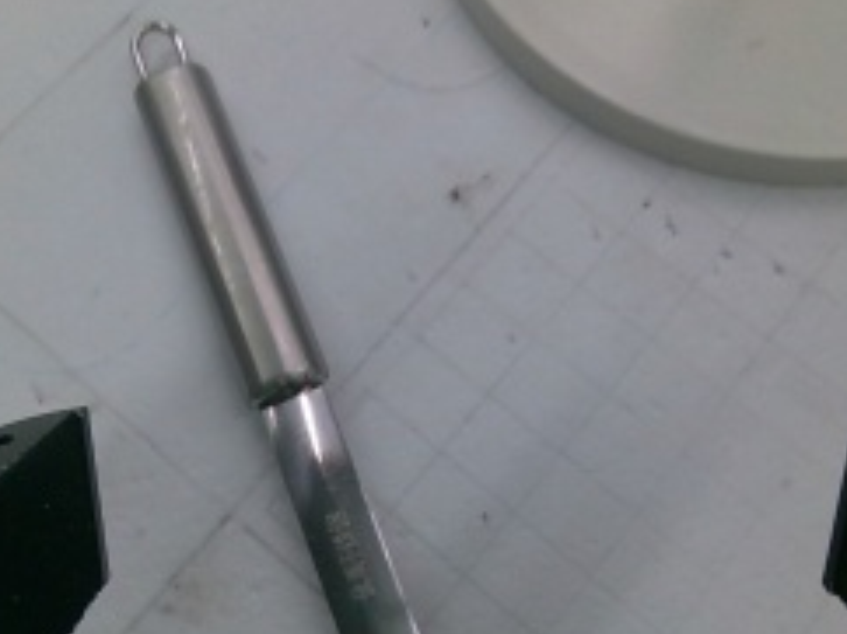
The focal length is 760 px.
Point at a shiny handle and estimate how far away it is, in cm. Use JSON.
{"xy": [278, 352], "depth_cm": 19.1}
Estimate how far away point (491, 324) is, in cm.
20.3
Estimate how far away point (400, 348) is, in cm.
20.3
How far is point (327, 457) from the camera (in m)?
0.189
